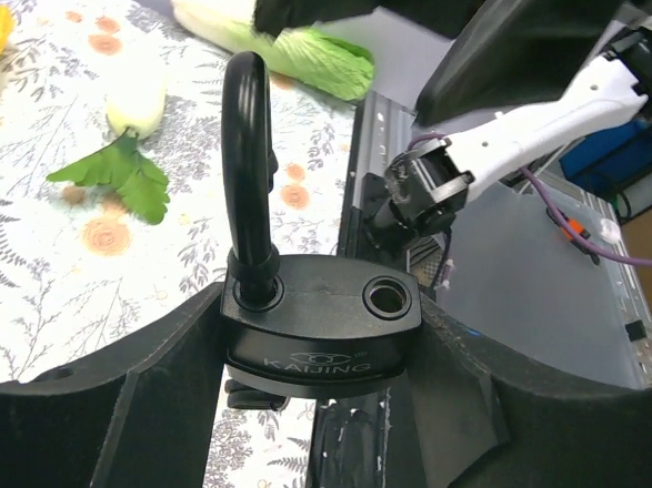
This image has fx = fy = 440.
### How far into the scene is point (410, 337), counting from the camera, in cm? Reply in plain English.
Close to 11.5 cm.

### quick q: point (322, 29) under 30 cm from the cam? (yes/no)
no

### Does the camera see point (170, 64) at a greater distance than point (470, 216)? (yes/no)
no

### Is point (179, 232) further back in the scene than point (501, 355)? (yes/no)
yes

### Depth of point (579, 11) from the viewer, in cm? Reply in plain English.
The depth is 13.0 cm.

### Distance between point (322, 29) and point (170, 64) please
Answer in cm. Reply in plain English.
roughly 22.6 cm

